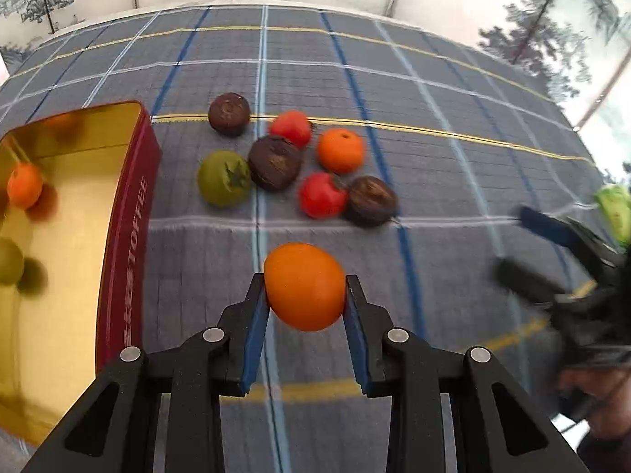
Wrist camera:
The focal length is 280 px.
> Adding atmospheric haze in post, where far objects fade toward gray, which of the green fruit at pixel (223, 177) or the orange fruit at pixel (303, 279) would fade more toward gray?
the green fruit
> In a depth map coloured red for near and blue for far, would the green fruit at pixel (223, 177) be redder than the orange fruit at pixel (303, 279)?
no
